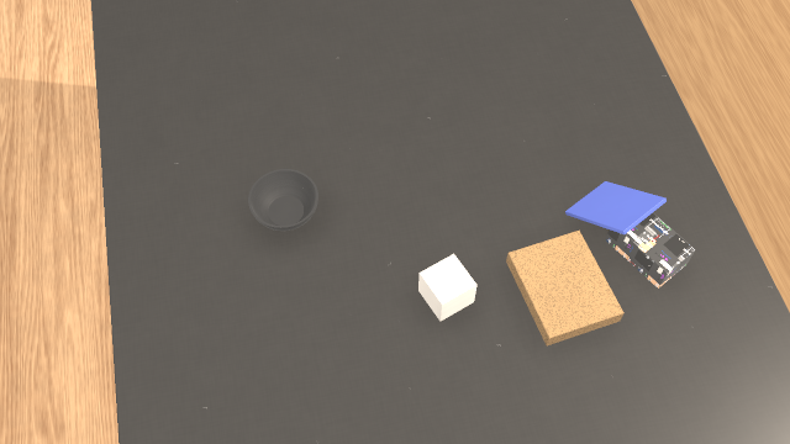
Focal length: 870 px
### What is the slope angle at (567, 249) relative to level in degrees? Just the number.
0

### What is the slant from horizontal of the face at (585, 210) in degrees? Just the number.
36

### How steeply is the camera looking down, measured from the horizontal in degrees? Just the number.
59

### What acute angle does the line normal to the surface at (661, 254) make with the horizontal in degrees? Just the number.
90

